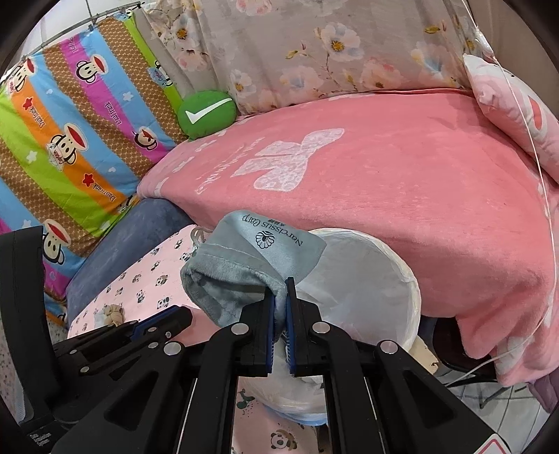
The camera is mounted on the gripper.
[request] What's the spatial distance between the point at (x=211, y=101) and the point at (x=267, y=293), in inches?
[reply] About 50.4 inches.
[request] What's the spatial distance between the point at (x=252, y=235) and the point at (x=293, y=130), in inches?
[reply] About 22.2 inches.
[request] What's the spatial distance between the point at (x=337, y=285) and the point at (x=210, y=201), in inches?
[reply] About 13.9 inches.
